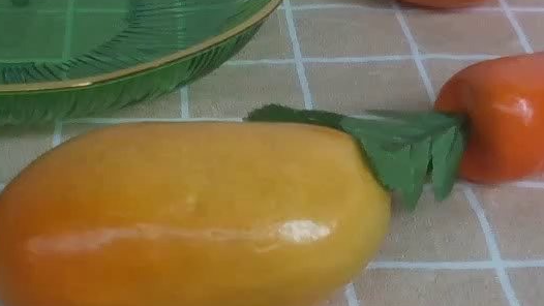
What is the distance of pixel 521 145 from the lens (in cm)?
32.2

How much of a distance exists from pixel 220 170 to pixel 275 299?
1.50 inches

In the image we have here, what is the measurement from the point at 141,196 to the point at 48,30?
0.601 feet

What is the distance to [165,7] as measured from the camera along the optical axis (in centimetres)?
42.1

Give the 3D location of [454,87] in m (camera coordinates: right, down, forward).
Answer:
(0.061, -0.022, 0.334)

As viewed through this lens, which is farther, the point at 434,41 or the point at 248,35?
the point at 434,41

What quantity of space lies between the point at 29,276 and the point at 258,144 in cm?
7.3

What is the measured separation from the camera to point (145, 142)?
25.7 centimetres

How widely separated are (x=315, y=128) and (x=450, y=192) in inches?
2.86

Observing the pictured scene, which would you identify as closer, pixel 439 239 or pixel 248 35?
pixel 439 239

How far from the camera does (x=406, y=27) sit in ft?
1.378

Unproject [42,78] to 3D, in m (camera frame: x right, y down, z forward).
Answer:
(-0.092, -0.031, 0.371)

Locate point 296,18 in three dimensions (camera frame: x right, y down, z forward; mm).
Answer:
(10, -59, 421)

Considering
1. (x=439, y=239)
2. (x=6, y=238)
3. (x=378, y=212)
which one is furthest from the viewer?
(x=439, y=239)

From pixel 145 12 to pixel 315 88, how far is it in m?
0.089

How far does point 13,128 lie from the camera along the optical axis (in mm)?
345

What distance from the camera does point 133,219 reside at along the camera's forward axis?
0.784 ft

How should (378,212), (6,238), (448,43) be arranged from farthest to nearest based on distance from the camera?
(448,43)
(378,212)
(6,238)

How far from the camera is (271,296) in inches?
9.91

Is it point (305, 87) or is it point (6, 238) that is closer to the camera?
point (6, 238)

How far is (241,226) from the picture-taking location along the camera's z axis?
0.802 ft

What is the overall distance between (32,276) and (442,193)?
14.2cm

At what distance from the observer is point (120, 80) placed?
31.4 centimetres
